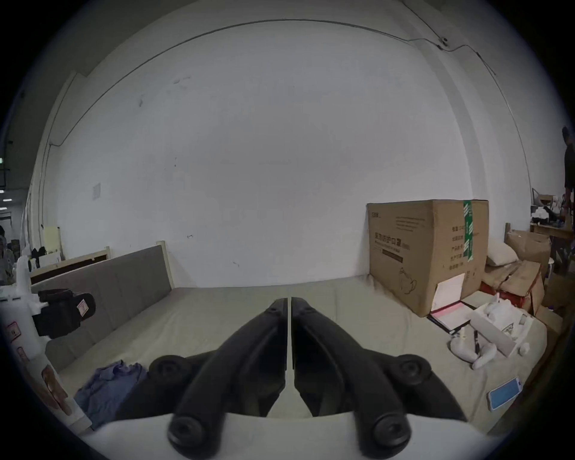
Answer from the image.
Query: Along the viewing direction, how far away is the surface at <376, 124>? Measure in centimetres.
Result: Roughly 101.0cm.
Query: Distance from the surface at <400, 131> to the surface at <427, 171>? Measure in centimetres.
Result: Estimated: 40.0cm.
Query: What is the depth value of the surface at <250, 279>? Measure in centimetres.
Result: About 112.8cm.
Query: Who's closer to the camera, the surface at <239, 131> or the surface at <426, 234>?
Result: It looks like the surface at <426, 234> is nearer.
Query: Need depth of the surface at <427, 171> from the camera. Measure in centimetres.
Result: 104.5cm, roughly.
